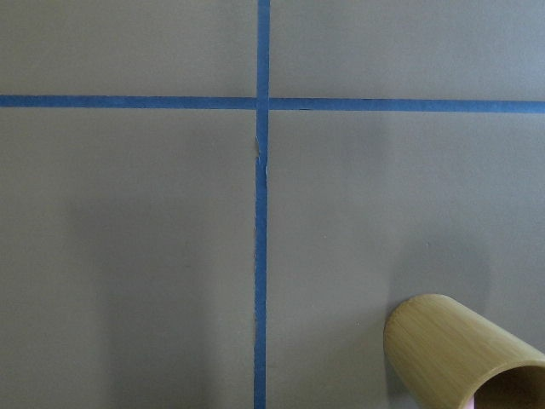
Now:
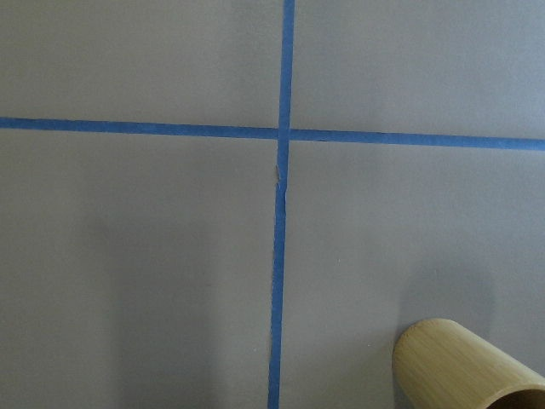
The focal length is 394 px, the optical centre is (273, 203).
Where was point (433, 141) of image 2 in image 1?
[423, 107]
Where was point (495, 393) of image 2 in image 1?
[488, 371]
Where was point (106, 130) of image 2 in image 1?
[72, 105]
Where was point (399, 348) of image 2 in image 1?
[390, 327]
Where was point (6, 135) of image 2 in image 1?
out of view
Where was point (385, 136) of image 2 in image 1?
[371, 103]
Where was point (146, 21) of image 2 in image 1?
out of view
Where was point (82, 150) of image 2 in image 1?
[47, 127]
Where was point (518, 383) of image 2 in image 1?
[513, 359]
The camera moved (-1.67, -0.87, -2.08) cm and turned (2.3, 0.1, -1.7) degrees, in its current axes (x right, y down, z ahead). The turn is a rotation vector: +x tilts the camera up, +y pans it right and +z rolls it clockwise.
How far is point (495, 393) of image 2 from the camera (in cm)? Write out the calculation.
Match in image 1: (488, 371)
Lens distortion: small
Corrected for the turn = (488, 371) rotated by (-2.3, -0.1, 1.7) degrees = (486, 396)
Parallax in x = 486 − 495 = -9 px, too small to triangulate
Depth ≈ 23.2 cm
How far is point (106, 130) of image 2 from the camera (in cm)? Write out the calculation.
Match in image 1: (72, 105)
Lens distortion: small
Corrected for the turn = (72, 105) rotated by (-2.3, -0.1, 1.7) degrees = (76, 116)
Parallax in x = 76 − 106 = -30 px
Pixels from centre = 76 − 273 = -197 px
Depth = (focal length × move right − pixels from centre × move ahead) / parallax = (394 × (-1.67) − (-197) × (-2.08)) / (-30) = (-657.98 − 409.76) / (-30) = -1067.74 / (-30) = 35.6 cm
